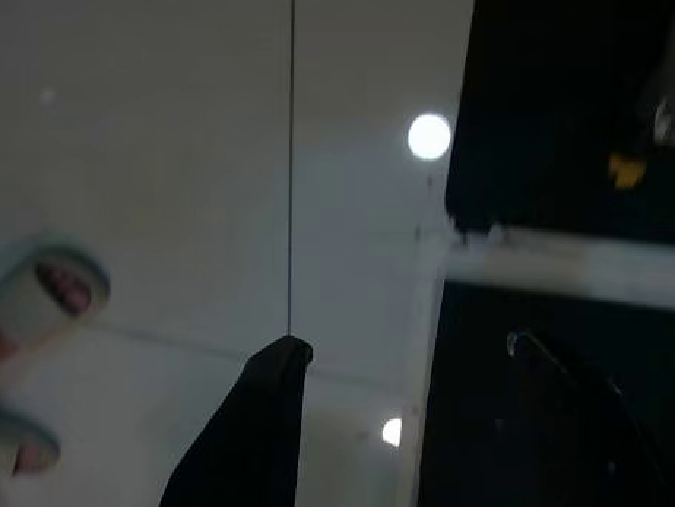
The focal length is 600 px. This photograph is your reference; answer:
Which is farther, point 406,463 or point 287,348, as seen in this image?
point 406,463

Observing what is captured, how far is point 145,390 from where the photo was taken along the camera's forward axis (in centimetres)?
92.3

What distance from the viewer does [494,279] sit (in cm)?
67.8

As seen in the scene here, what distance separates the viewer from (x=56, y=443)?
1.016m

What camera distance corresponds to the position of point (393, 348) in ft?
2.482

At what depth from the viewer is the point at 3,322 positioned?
86.7cm

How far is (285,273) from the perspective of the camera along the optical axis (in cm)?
78.1

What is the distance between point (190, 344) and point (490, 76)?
54.7 centimetres

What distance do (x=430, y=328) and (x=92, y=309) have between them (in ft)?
1.616

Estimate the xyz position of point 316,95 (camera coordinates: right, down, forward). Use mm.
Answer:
(-23, -180, 693)

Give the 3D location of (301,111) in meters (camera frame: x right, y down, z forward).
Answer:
(-0.041, -0.165, 0.706)

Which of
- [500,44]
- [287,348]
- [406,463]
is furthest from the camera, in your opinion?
[406,463]

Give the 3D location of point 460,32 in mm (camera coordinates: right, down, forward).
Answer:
(127, -226, 613)

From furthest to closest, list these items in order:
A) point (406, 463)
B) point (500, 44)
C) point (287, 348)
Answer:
point (406, 463), point (500, 44), point (287, 348)

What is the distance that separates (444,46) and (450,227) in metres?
0.195

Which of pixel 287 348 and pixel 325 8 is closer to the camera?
pixel 287 348

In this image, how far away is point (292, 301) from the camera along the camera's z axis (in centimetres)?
79.0

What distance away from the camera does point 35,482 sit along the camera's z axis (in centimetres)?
106.0

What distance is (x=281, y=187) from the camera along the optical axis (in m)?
0.746

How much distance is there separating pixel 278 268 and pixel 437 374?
247 millimetres

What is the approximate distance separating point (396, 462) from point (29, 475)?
67.7 centimetres

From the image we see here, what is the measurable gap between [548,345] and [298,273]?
68.4 cm

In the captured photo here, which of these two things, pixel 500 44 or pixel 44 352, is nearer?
pixel 500 44
